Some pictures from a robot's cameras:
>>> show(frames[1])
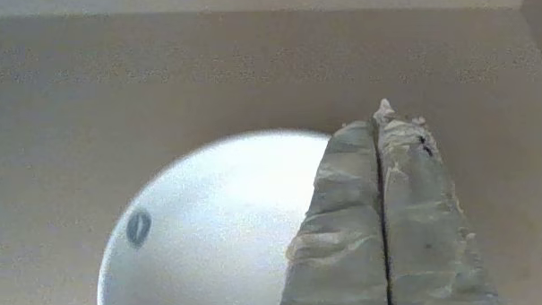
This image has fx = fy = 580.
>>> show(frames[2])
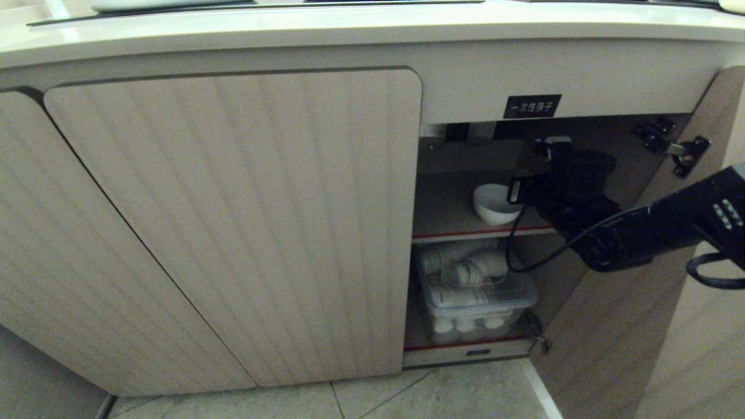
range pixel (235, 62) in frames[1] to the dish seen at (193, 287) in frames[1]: 6.7 inches.
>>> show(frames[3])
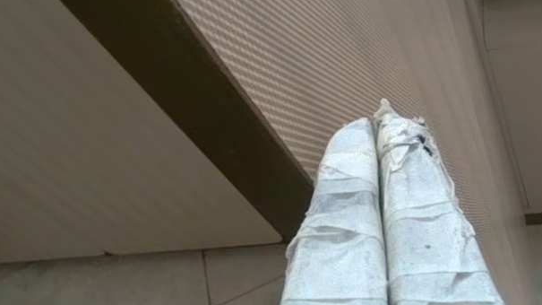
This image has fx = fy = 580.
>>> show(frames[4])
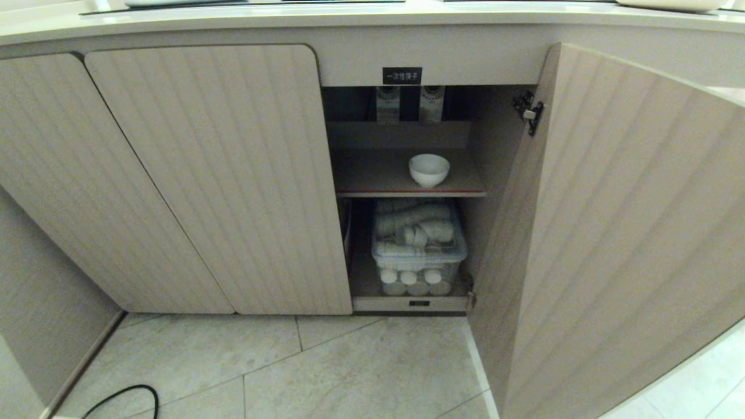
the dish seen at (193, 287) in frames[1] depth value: 9.0 inches.
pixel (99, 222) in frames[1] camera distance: 11.3 inches.
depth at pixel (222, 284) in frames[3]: 44.6 inches.
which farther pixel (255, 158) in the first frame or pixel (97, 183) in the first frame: Pixel (97, 183) in the first frame.
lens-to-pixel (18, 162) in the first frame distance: 12.4 inches.
